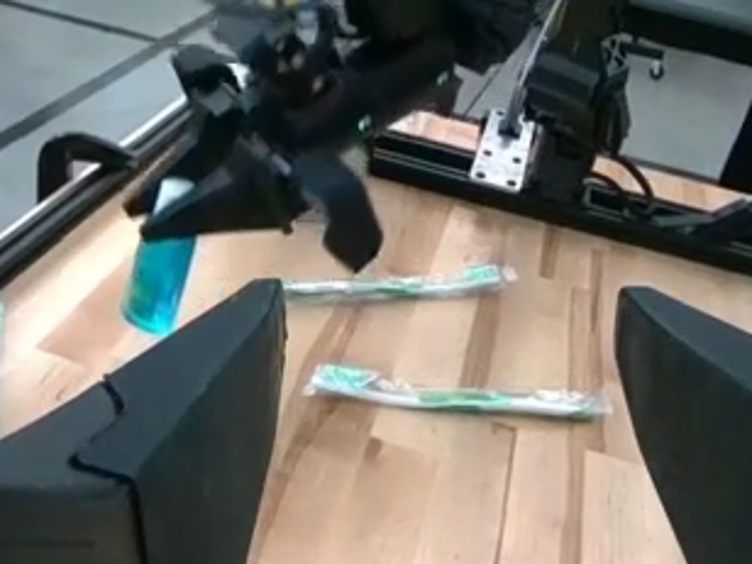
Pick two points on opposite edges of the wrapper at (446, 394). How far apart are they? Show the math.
Physical size: about 19.5 cm
Edge pixels: (312, 379), (603, 412)
Size in pixels = sqrt((603 - 312)^2 + (412 - 379)^2) = 293 px
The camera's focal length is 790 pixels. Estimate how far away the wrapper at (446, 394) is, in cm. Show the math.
Depth = focal length * physical size / size in pixels = 790 * 19.5 / 293 = 52.6 cm
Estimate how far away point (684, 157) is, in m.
2.928
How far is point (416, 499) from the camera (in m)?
0.447
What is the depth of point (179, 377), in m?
0.077
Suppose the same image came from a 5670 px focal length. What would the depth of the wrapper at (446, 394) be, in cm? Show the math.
Depth = focal length * physical size / size in pixels = 5670 * 19.5 / 293 = 377.4 cm
